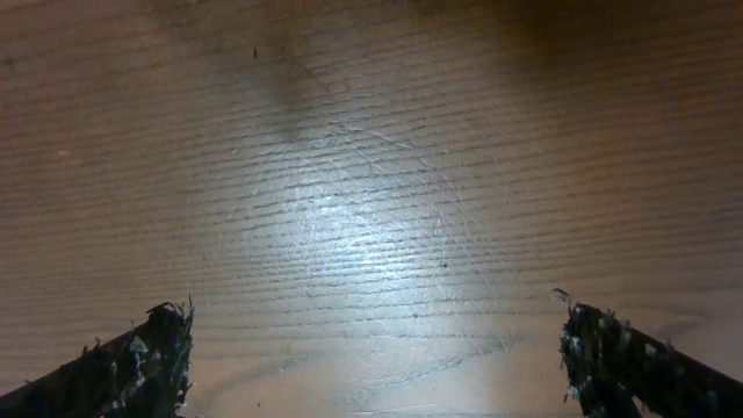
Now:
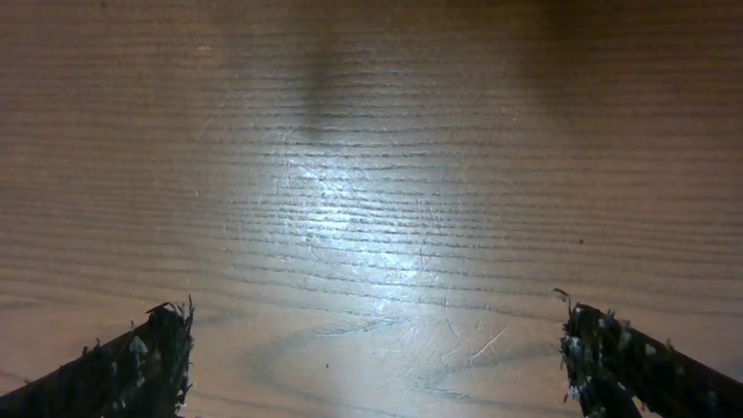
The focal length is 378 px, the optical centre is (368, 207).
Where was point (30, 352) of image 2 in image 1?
out of view
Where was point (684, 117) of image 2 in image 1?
[495, 147]
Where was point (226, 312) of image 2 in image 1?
hidden
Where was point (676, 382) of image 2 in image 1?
on the gripper
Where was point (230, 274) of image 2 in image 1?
hidden
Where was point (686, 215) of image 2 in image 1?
[529, 228]
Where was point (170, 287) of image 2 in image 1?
hidden
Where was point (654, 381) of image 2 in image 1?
on the gripper
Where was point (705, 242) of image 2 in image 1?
[554, 248]
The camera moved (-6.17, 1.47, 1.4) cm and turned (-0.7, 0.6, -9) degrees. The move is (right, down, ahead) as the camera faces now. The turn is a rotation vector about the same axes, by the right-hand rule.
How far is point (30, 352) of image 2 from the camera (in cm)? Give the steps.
Same point in image 1: out of view, so can't triangulate
Depth by eye ≈ 22.6 cm
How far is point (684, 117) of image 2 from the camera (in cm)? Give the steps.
Same point in image 1: (495, 147)
Lens distortion: small
Without the rotation = (495, 147) rotated by (0.7, -0.6, 9) degrees = (499, 163)
Parallax in x = 499 - 684 = -185 px
Pixels from centre = 499 - 368 = 131 px
Depth = (focal length * move right - pixels from centre * move ahead) / parallax = (378 * (-6.17) - 131 * 1.4) / (-185) = (-2332.26 - 183.4) / (-185) = -2515.66 / (-185) = 13.6 cm
